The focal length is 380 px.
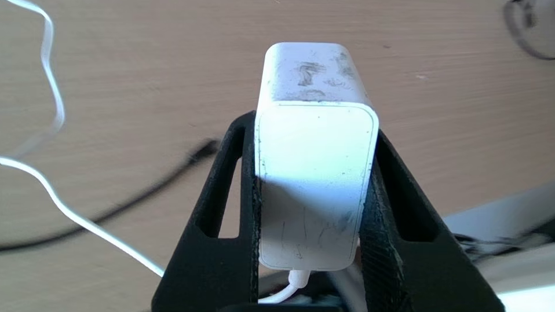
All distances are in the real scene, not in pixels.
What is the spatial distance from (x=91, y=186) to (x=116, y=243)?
0.05 m

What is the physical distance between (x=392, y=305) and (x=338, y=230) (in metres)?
0.04

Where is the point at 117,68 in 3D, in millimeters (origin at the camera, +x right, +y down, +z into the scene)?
(-154, -84, 355)

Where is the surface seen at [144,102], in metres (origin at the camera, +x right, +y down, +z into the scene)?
(-0.127, -0.051, 0.355)

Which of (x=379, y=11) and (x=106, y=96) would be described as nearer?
(x=106, y=96)

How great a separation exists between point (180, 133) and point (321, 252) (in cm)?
27.0

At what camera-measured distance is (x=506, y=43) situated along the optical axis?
63.1 cm

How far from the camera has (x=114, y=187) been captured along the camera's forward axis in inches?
12.67

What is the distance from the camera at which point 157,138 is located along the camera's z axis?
0.35 meters

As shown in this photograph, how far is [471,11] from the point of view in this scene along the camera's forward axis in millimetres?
622

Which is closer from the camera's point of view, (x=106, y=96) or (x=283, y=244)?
(x=283, y=244)

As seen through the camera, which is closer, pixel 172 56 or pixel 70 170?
pixel 70 170

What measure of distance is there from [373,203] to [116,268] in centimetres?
27.1

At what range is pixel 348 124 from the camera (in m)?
0.09

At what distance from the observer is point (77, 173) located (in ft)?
1.03

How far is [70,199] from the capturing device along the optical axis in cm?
30.6

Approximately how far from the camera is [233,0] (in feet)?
1.42
